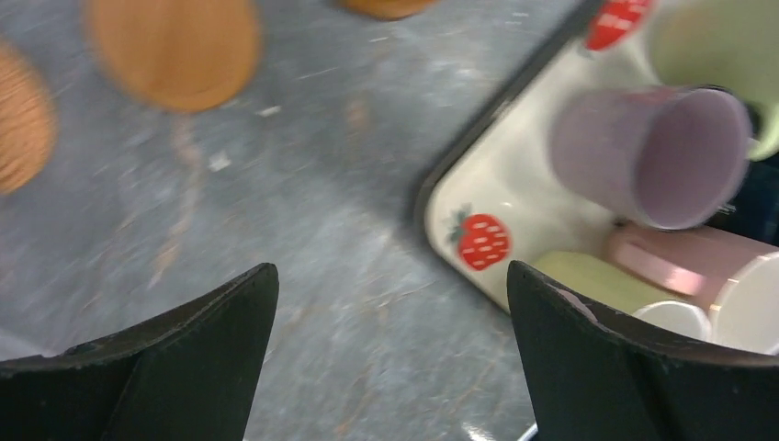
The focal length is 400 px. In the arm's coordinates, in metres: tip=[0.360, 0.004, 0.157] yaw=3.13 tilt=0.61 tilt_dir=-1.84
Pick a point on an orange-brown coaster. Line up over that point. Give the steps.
Orange-brown coaster: at (176, 46)
Going straight down, the gripper lands at: (356, 190)
Gap right in the picture ≈ -0.103 m
Gap up in the picture ≈ 0.094 m
Picture right, in the arm's axes = (cos(yaw), sin(yaw)) = (cos(3.13), sin(3.13)) = (-1.000, 0.012)
Picture up, in the arm's axes = (-sin(yaw), cos(yaw)) = (-0.012, -1.000)
Move = gap right · picture right + gap up · picture up = -0.103 · (-1.000, 0.012) + 0.094 · (-0.012, -1.000) = (0.102, -0.095) m
Goal = tip + move = (0.360, 0.004) + (0.102, -0.095) = (0.462, -0.091) m
Length of the move = √(0.102² + (-0.095)²) = 0.139 m
Already lined up (within 0.02 m)? 0.139 ≥ 0.02, so no
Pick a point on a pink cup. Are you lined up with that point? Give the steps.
Pink cup: at (685, 170)
Going straight down, the gripper lands at: (356, 190)
Gap right in the picture ≈ 0.229 m
Gap up in the picture ≈ 0.015 m
Picture right, in the arm's axes = (cos(yaw), sin(yaw)) = (cos(3.13), sin(3.13)) = (-1.000, 0.012)
Picture up, in the arm's axes = (-sin(yaw), cos(yaw)) = (-0.012, -1.000)
Move = gap right · picture right + gap up · picture up = 0.229 · (-1.000, 0.012) + 0.015 · (-0.012, -1.000) = (-0.229, -0.012) m
Goal = tip + move = (0.360, 0.004) + (-0.229, -0.012) = (0.131, -0.008) m
Length of the move = √((-0.229)² + (-0.012)²) = 0.229 m
Lined up (within 0.02 m)? 0.229 ≥ 0.02, so no
